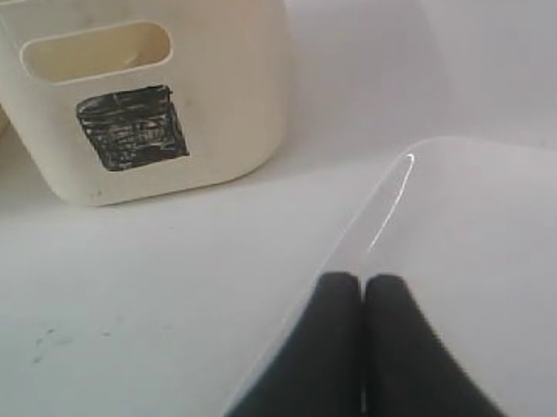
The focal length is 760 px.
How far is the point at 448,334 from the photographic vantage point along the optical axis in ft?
1.157

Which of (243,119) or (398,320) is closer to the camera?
(398,320)

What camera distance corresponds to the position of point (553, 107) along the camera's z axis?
1.586 feet

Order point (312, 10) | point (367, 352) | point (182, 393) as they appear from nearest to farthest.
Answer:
point (367, 352) → point (182, 393) → point (312, 10)

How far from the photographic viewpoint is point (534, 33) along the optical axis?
573mm

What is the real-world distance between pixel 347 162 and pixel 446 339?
164 millimetres

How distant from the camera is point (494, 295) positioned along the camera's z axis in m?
0.364

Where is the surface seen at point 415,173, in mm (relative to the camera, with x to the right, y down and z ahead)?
(83, -21, 457)

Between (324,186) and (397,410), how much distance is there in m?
0.393

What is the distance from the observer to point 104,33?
51.5cm

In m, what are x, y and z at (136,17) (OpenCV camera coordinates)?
(-0.075, -0.101, 0.404)

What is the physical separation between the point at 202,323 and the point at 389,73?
263 millimetres

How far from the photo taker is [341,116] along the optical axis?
533 millimetres

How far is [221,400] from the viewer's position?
357mm

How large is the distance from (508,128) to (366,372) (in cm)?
41.1

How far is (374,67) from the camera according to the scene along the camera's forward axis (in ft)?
1.919

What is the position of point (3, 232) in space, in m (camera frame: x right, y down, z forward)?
(-0.173, 0.013, 0.511)

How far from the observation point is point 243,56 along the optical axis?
1.456 ft

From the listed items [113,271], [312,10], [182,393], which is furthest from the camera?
[312,10]

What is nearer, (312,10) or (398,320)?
(398,320)

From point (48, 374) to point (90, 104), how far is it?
0.490 ft

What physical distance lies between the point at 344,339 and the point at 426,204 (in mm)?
345

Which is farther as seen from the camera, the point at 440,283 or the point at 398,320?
the point at 440,283
